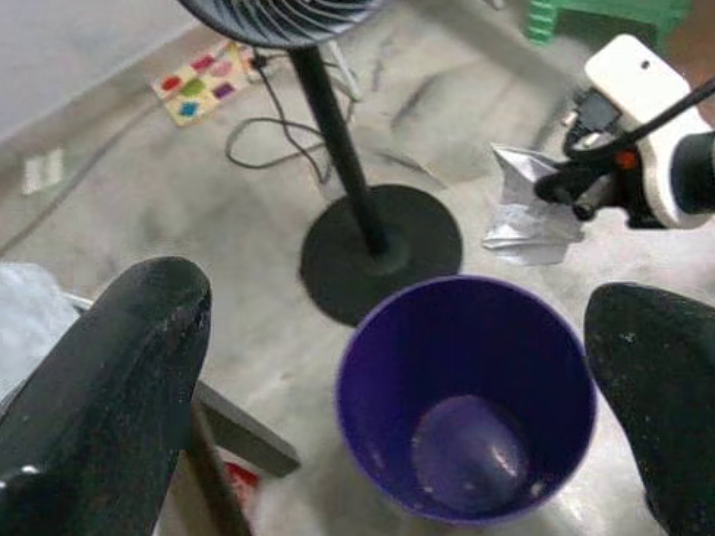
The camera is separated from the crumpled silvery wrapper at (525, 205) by 43.9 centimetres.
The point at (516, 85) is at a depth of 121.6 centimetres.
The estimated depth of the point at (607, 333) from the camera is 9.8 centimetres.
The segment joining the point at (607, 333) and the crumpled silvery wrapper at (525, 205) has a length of 35.6 centimetres.
